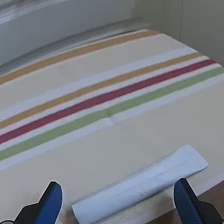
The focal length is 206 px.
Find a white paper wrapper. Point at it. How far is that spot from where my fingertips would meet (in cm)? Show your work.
Where the fingertips would meet: pixel (117, 186), depth: about 13.1 cm
White paper wrapper: pixel (139, 186), depth: about 12.2 cm
Ahead = object depth - fingertip depth = 12.2 - 13.1 = -0.9 cm
Right of the fingertips: about 1.4 cm
Down from the fingertips: about -0.2 cm
Distance = sqrt(ahead^2 + right^2 + down^2) = sqrt((-0.9)^2 + 1.4^2 + (-0.2)^2) = 1.7 cm
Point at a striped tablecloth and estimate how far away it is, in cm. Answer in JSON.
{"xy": [48, 116], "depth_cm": 18.4}
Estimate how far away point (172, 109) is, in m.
0.17
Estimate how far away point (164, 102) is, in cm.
18.1
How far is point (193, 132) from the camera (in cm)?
15.6
